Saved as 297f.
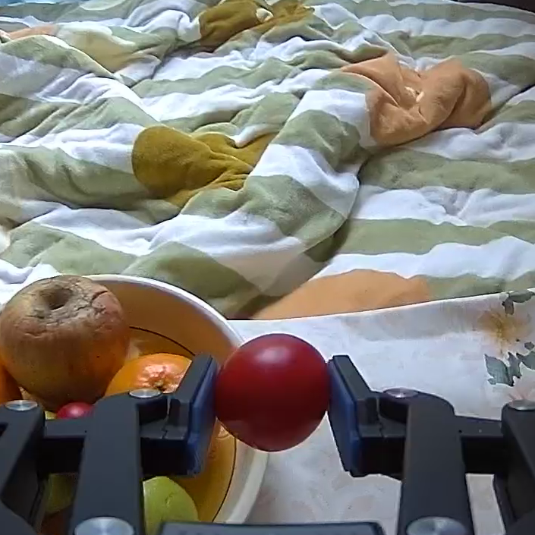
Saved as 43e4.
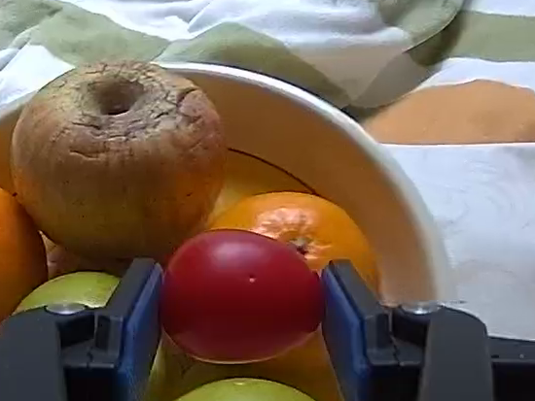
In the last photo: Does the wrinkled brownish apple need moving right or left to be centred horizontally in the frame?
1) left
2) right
2
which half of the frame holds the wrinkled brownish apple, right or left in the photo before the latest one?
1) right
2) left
2
